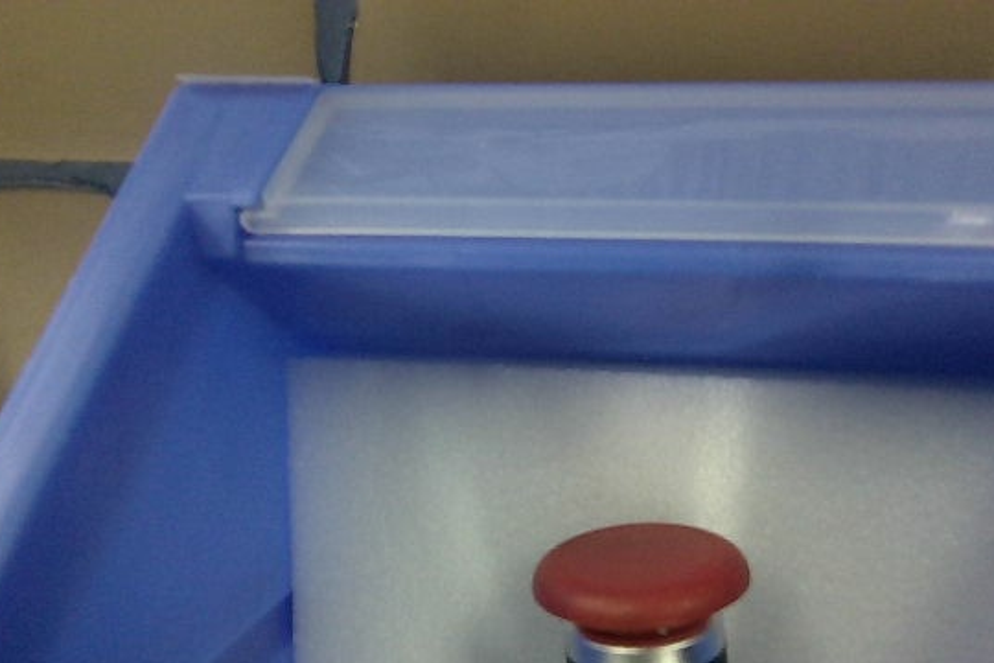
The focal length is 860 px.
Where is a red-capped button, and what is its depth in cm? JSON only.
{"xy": [647, 581], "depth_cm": 16.7}
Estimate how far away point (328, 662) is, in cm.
21.4
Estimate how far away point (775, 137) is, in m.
0.153
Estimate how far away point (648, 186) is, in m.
0.151
